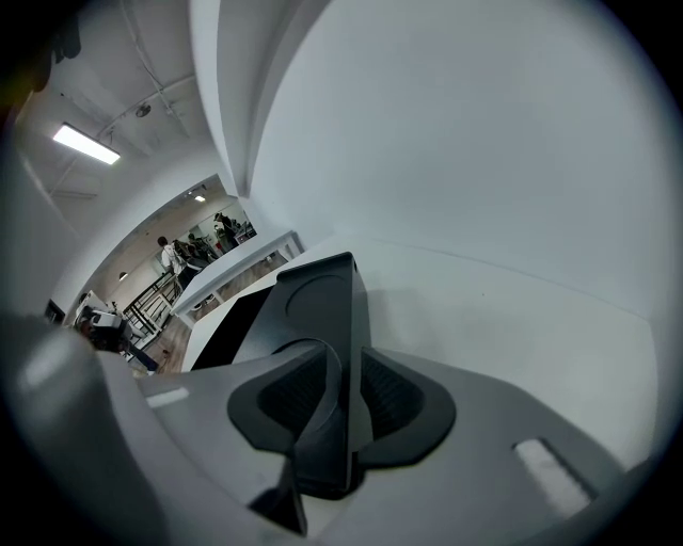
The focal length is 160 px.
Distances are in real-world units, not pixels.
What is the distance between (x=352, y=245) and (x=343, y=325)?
32.9 centimetres

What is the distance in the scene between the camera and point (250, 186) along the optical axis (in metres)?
1.563

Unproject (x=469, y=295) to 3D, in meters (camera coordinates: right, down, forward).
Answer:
(0.169, 0.034, 0.185)

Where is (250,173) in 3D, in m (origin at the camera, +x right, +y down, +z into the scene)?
(-0.849, -0.889, 1.212)

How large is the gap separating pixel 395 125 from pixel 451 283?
0.261 meters

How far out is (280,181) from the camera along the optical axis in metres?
0.748

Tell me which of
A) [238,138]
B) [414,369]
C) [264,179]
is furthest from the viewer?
[264,179]

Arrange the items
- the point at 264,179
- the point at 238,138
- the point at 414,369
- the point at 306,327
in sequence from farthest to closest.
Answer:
the point at 264,179
the point at 238,138
the point at 306,327
the point at 414,369

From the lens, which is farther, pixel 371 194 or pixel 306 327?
pixel 371 194

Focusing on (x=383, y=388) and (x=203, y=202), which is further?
(x=203, y=202)

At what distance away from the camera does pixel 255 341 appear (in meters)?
0.146

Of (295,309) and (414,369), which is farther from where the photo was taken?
(295,309)

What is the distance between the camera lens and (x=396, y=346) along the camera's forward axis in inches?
6.98

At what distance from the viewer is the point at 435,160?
187 mm

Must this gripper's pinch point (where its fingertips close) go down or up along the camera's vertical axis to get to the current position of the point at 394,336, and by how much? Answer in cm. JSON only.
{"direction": "down", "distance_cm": 2.9}

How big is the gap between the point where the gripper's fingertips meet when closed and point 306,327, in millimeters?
47

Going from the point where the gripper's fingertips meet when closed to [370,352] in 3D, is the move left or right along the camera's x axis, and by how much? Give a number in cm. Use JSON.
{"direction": "right", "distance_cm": 2.4}

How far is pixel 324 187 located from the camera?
464 millimetres

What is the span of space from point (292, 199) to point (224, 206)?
14.344 ft

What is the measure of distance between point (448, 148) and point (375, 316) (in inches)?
10.08

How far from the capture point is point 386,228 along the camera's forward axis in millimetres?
361

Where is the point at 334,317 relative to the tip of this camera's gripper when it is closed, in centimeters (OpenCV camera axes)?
(-0.2, -1.0, 3.8)

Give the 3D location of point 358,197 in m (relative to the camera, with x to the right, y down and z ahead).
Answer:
(0.035, -0.182, 0.380)

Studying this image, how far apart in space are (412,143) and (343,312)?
0.262 metres

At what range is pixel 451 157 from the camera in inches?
6.51

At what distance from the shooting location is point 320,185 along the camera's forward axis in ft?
1.559
